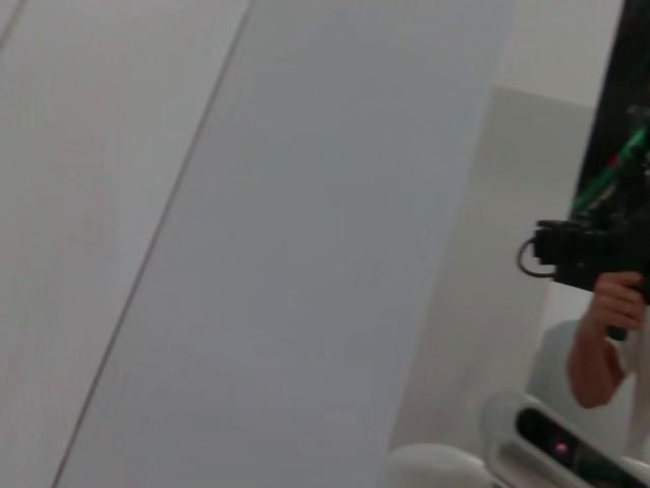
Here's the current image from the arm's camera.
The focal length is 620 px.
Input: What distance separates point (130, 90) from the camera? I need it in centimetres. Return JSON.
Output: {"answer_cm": 71.9}
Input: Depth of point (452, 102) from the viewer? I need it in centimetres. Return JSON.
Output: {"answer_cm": 91.6}
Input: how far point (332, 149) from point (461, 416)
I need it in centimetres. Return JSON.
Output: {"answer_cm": 81.7}
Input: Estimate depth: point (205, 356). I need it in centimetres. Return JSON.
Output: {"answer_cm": 82.8}
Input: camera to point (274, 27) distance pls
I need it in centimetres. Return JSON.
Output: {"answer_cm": 96.0}
